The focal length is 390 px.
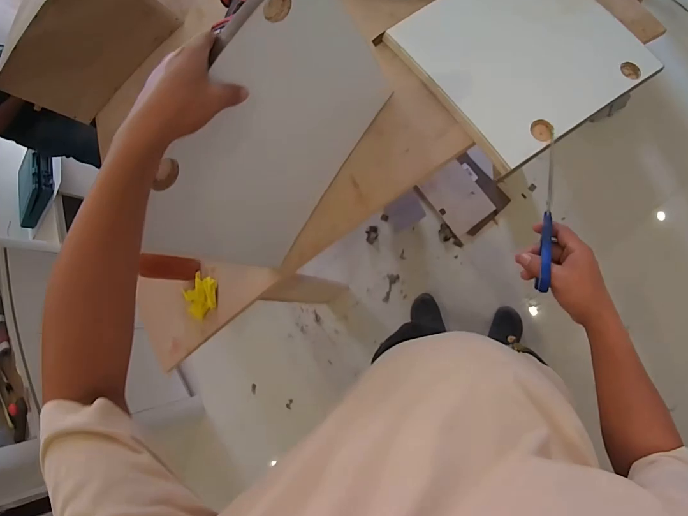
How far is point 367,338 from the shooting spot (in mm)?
1430

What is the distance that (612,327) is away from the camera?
351 millimetres

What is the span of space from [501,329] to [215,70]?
1280 mm

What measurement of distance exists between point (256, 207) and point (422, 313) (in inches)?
25.87

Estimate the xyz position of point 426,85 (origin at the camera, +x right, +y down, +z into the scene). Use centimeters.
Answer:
(12.8, -29.2, 60.6)

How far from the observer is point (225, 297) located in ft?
2.341

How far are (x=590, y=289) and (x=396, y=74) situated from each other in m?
0.481

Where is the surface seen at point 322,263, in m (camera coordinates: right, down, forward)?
(-0.080, 0.022, 1.481)

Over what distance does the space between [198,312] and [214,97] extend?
19.94 inches

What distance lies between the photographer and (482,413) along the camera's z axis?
28.7cm

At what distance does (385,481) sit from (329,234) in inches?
17.98

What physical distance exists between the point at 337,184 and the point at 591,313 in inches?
17.16

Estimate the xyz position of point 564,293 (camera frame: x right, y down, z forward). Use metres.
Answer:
(0.246, 0.038, 0.391)

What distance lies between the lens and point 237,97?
0.355 meters

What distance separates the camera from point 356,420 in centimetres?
29.6

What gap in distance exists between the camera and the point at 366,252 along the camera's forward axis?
4.720 ft

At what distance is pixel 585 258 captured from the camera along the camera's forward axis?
1.283 ft

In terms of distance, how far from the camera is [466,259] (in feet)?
4.295
